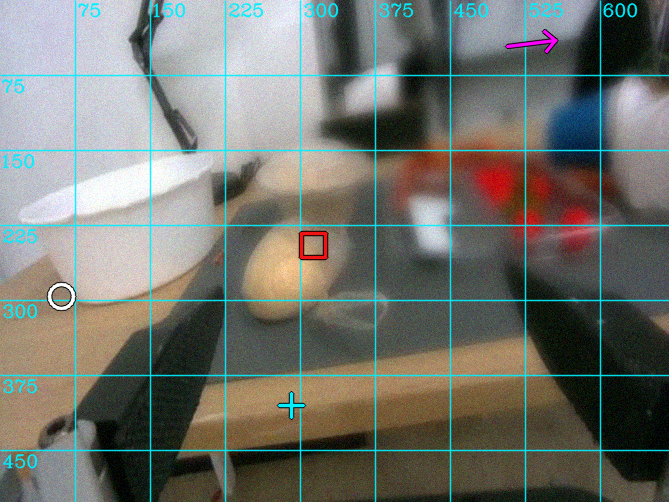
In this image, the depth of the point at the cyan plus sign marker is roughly 0.236 m.
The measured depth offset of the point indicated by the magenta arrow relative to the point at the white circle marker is 1.984 m.
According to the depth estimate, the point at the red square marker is 0.308 m from the camera.
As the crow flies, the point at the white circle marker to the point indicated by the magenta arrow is 3.039 m.
